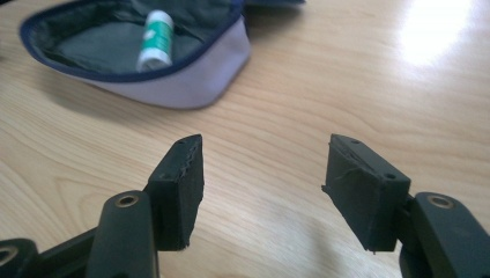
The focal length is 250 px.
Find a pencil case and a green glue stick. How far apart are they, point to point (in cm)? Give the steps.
Pencil case: pixel (82, 37), depth ≈ 27.8 cm
Green glue stick: pixel (155, 55), depth ≈ 20.3 cm
Offset across the image ≈ 11.7 cm
Depth offset = 27.8 - 20.3 = 7.5 cm
Distance = √(offset across the image² + depth offset²) = √(11.7² + 7.5²) = 13.9 cm
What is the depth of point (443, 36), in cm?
21.9
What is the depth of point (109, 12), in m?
0.301
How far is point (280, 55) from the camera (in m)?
0.231
